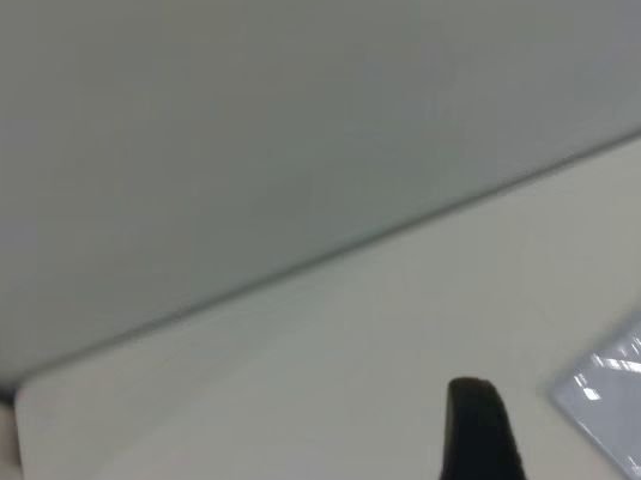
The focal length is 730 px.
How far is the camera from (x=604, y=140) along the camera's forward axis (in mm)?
735

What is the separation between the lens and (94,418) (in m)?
0.759

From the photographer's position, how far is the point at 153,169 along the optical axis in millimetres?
539

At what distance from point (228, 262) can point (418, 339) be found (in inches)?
7.86

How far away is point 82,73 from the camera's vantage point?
436mm

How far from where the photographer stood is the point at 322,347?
73.2 centimetres

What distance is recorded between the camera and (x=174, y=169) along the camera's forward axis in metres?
0.547

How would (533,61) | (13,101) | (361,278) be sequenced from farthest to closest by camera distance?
(361,278) → (533,61) → (13,101)

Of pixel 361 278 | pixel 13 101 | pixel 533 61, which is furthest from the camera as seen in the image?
pixel 361 278

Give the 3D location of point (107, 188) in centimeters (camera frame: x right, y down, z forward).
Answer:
(-15.4, -3.7, 54.3)

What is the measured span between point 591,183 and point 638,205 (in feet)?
0.161

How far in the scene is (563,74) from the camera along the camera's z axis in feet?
1.976

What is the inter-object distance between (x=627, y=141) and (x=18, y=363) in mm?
656

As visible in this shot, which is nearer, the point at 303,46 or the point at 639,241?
the point at 303,46

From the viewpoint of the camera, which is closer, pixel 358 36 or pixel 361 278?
pixel 358 36

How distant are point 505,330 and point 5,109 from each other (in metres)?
0.468

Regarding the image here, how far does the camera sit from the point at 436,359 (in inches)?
27.52

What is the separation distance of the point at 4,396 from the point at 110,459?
150 millimetres

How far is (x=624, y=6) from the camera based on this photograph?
0.547 meters

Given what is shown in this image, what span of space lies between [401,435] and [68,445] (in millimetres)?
339

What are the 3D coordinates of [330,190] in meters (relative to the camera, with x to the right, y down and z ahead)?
(0.008, -0.043, 0.648)

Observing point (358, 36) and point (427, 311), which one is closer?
point (358, 36)

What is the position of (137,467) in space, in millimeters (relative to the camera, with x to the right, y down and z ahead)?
(-179, 224, 726)
